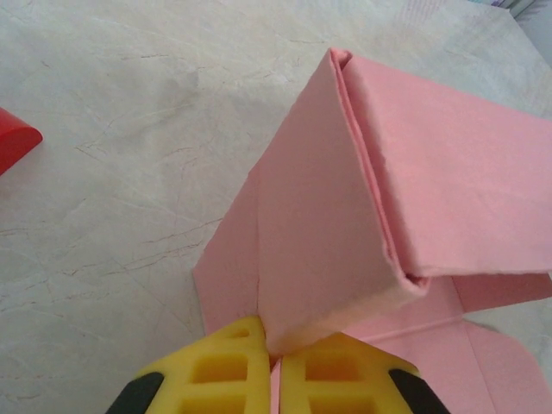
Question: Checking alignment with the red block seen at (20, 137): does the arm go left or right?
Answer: left

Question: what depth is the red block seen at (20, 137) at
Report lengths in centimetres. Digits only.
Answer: 11.3

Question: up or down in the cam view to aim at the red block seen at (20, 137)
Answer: up

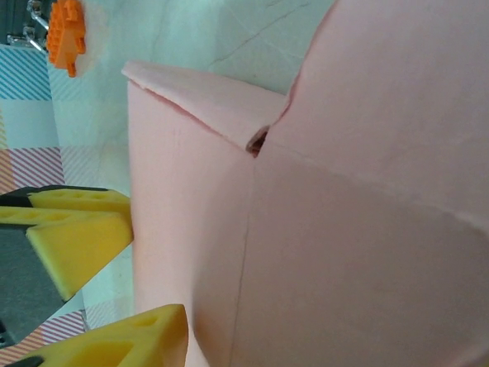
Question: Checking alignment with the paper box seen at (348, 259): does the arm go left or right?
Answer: right

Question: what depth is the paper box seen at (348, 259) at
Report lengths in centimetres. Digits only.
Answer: 5.6

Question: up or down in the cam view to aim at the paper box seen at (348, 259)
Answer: up

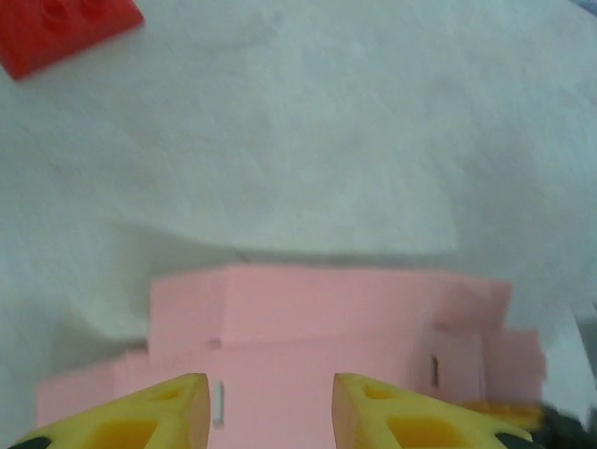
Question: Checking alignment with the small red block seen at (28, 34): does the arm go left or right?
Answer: left

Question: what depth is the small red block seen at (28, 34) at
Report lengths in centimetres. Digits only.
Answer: 14.9

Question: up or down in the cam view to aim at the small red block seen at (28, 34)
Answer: up

